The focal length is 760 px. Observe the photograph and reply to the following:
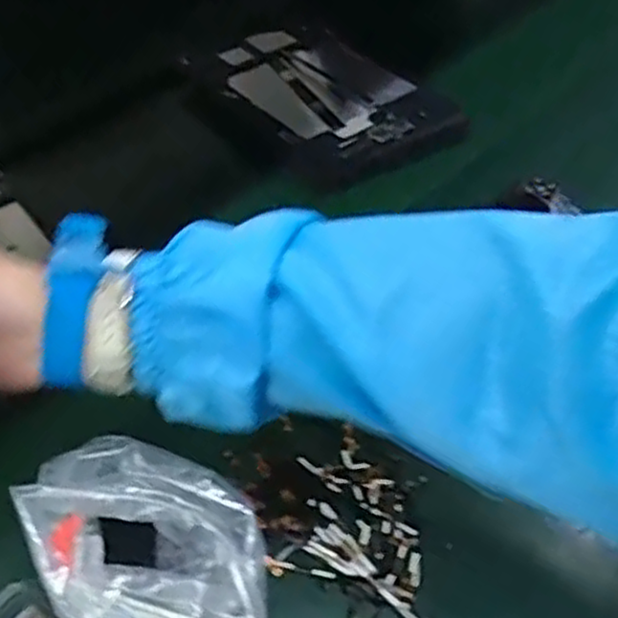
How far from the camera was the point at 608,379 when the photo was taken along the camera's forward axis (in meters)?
0.282

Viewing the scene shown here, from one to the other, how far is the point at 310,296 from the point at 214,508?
112 millimetres

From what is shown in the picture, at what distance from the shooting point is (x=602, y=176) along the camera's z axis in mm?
834

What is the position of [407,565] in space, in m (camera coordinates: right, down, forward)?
(0.050, 0.131, 0.395)

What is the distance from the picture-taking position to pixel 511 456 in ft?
0.985

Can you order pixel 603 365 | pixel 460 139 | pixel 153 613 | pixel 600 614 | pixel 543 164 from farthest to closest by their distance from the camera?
pixel 543 164, pixel 460 139, pixel 600 614, pixel 153 613, pixel 603 365

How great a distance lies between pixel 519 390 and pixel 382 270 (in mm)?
72

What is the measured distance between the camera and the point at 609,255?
0.286 metres

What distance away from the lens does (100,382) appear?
0.330 metres

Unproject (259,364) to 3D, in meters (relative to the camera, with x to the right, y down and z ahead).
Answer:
(-0.021, 0.023, 0.322)

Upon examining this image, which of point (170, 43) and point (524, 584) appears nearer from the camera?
point (524, 584)

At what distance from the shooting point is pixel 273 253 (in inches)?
12.75

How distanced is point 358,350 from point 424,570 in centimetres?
14.8

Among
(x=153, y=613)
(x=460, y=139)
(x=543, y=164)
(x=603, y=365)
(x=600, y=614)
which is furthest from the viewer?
(x=543, y=164)

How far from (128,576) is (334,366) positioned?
14.5 centimetres

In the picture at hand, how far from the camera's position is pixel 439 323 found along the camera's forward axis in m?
0.299

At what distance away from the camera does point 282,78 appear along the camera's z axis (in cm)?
69.6

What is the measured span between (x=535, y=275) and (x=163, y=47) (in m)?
0.978

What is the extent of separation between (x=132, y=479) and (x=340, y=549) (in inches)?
4.57

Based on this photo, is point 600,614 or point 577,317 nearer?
point 577,317

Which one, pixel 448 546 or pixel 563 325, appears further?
pixel 448 546

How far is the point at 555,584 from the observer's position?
0.393 metres

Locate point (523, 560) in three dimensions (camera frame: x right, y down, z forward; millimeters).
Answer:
(110, 129, 400)
